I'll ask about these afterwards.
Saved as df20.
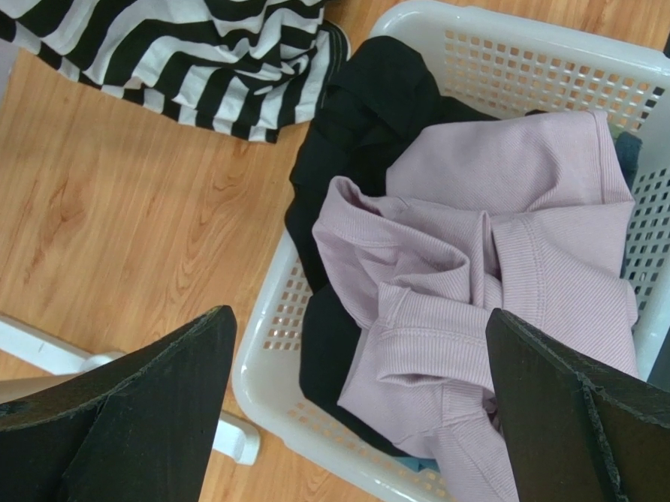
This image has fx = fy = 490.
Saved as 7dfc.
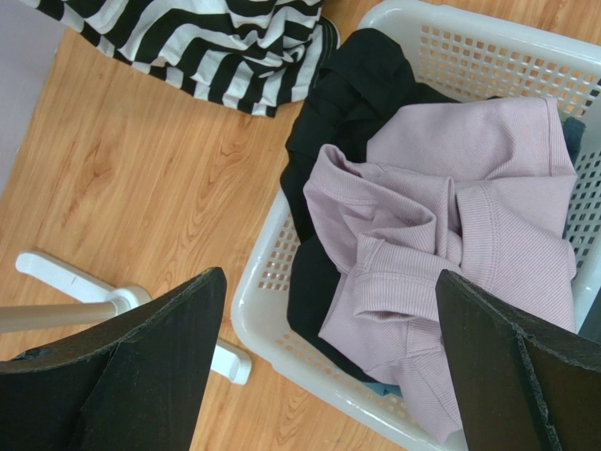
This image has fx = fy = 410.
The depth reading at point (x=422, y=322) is 28.0 centimeters.
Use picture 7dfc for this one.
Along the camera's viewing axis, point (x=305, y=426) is 45.3 centimeters out.
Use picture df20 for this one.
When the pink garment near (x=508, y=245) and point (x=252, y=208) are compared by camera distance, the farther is point (x=252, y=208).
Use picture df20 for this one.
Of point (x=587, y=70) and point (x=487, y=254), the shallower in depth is point (x=487, y=254).
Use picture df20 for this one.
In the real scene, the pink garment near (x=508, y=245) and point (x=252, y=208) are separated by 30.2 centimeters, point to point.
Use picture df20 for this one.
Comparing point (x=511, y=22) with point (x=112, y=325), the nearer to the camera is point (x=511, y=22).
